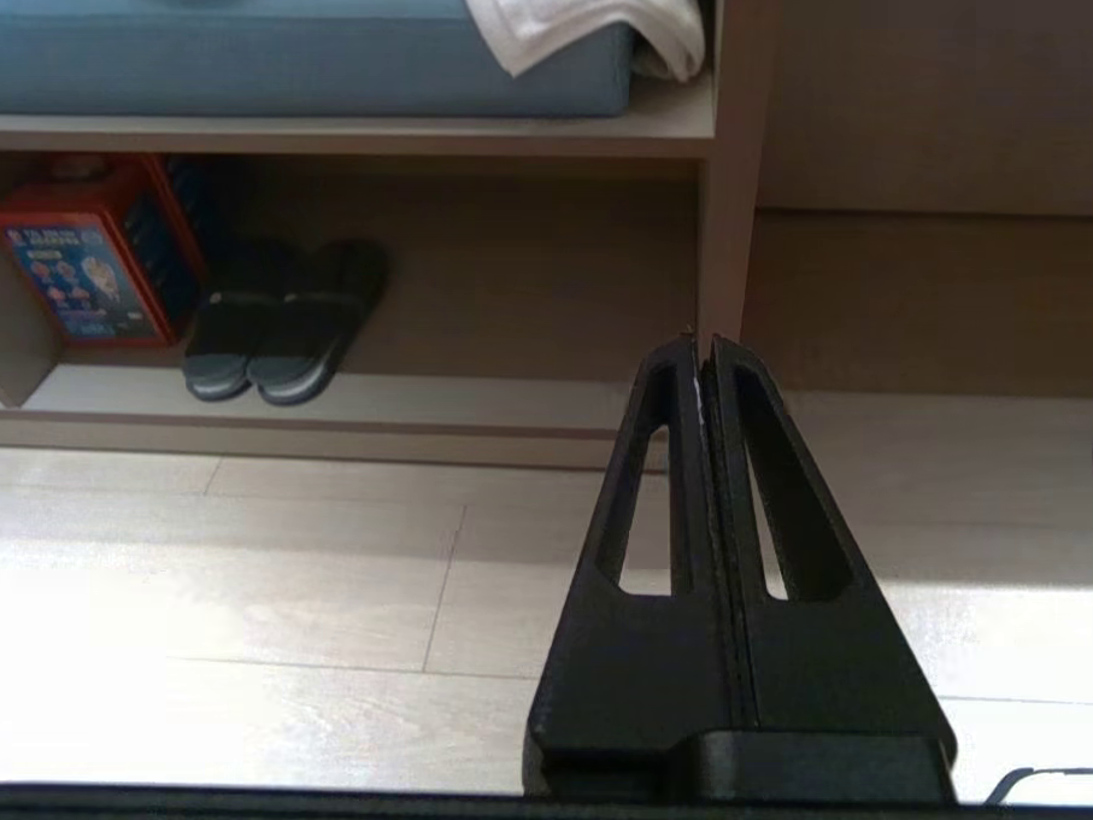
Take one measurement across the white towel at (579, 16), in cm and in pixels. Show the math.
Real size ≈ 17.8 cm
Edges: (474, 16), (700, 16)
Apparent size = 700 − 474 = 226 px
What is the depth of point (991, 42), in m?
1.042
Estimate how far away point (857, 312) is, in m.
1.084
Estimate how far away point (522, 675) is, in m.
0.754
